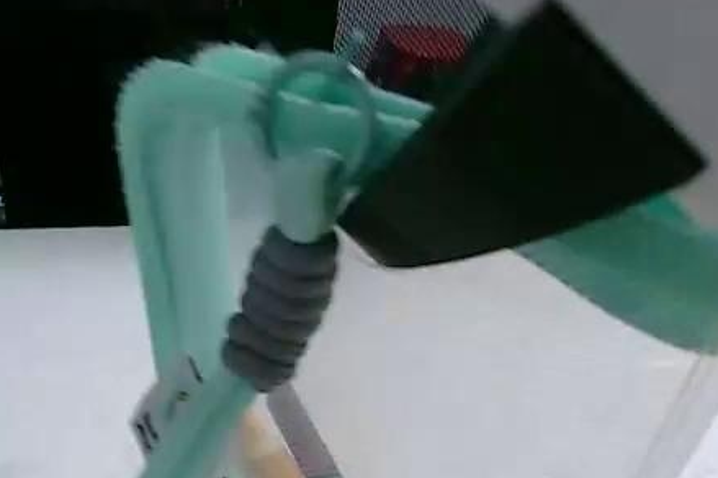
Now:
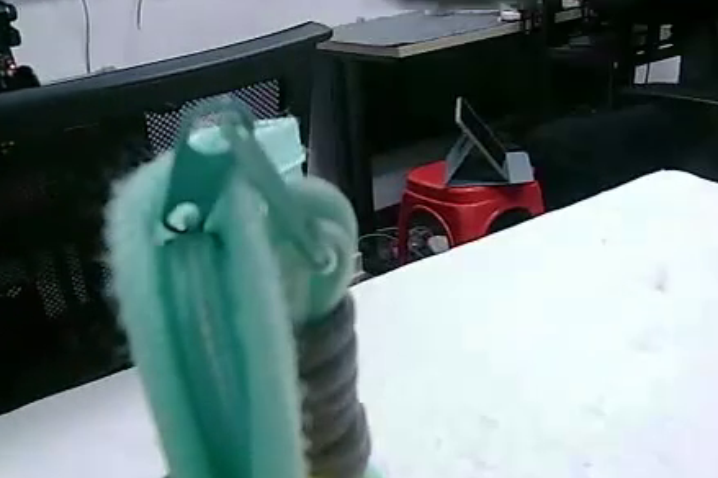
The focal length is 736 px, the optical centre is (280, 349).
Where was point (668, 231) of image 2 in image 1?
out of view
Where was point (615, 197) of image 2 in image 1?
out of view
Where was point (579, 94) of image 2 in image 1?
out of view
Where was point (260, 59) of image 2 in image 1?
out of view
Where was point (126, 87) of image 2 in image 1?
out of view
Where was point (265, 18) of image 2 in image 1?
out of view
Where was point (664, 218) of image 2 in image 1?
out of view
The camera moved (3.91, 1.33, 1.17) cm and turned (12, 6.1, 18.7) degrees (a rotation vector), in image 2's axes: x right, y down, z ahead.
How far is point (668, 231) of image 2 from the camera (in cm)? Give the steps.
Match in image 1: out of view, so can't triangulate
Depth ~ 56.7 cm
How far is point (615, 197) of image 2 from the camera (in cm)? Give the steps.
Match in image 1: out of view, so can't triangulate
Depth ~ 65.0 cm
